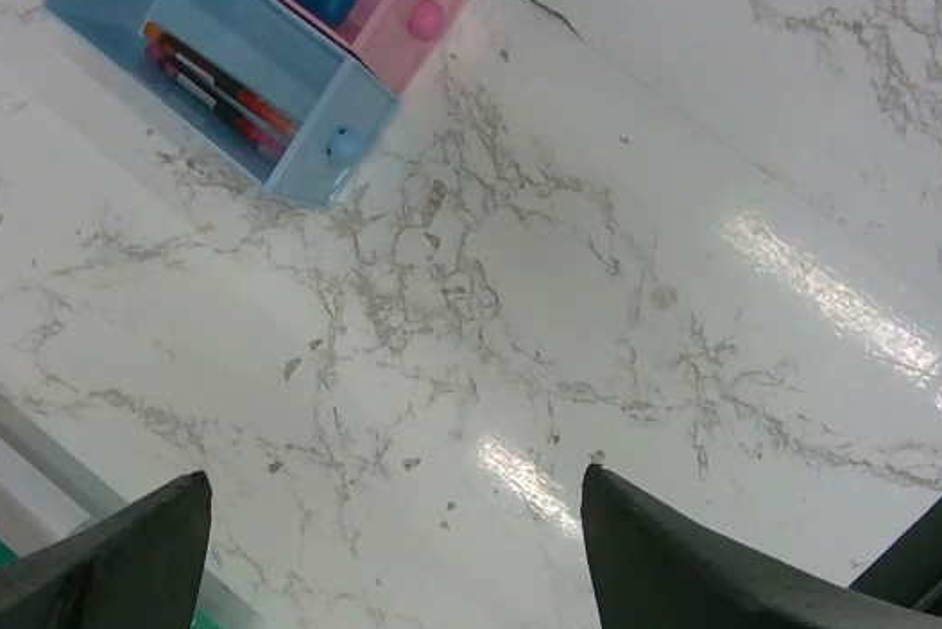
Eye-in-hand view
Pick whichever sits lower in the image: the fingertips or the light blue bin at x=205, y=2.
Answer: The fingertips are lower in the image.
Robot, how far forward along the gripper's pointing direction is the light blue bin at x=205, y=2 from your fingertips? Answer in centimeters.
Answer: It's 35.9 cm.
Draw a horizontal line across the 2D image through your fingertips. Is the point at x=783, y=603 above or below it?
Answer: The point at x=783, y=603 appears below the fingertips in the 2D image.
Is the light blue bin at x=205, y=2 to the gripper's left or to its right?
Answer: Left, as far as I can tell.
